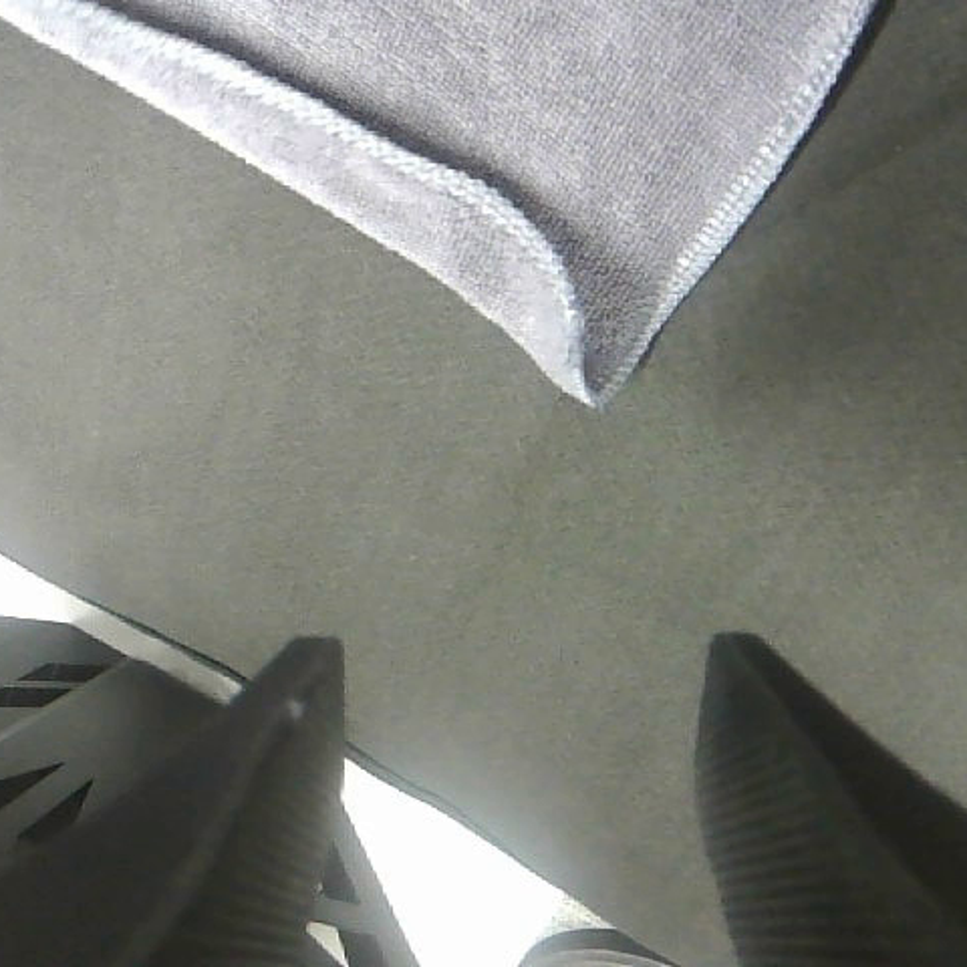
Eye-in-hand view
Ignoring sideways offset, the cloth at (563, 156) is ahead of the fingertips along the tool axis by 10.0 centimetres.
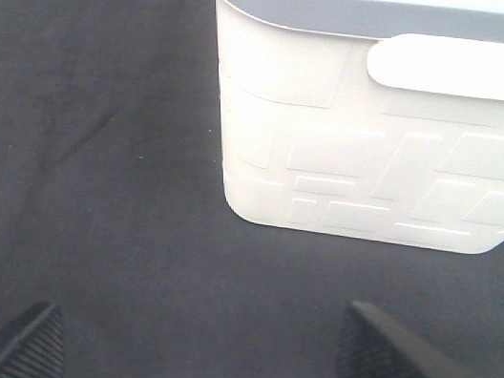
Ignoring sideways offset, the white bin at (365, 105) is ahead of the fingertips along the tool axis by 14.0 centimetres.
